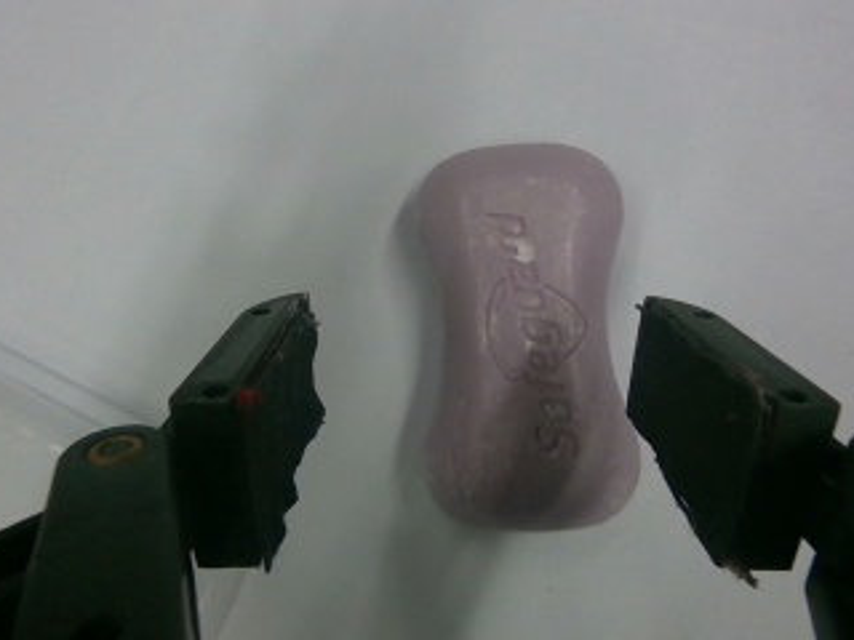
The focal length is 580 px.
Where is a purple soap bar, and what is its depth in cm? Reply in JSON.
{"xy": [532, 441], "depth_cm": 12.6}
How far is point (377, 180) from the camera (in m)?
0.165
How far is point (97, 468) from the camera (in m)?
0.064
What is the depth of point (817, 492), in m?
0.069
